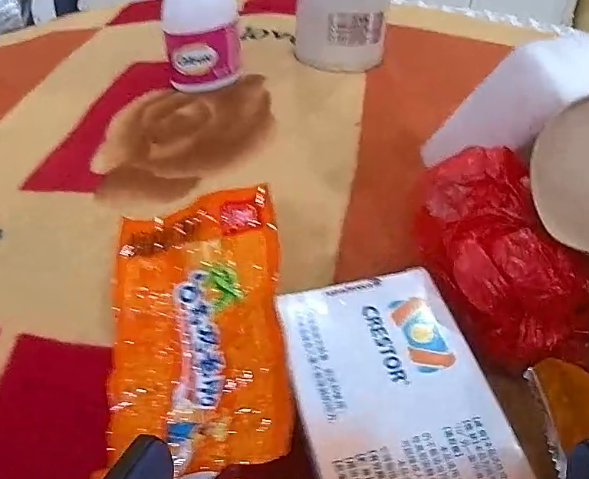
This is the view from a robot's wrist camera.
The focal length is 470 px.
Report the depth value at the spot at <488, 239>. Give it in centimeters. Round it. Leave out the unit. 14
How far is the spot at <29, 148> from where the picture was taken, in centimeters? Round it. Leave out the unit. 26
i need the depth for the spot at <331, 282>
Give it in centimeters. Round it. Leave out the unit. 18
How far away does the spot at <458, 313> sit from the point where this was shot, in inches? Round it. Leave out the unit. 6
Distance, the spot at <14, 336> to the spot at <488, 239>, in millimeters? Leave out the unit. 184
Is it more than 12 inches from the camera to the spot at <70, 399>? No
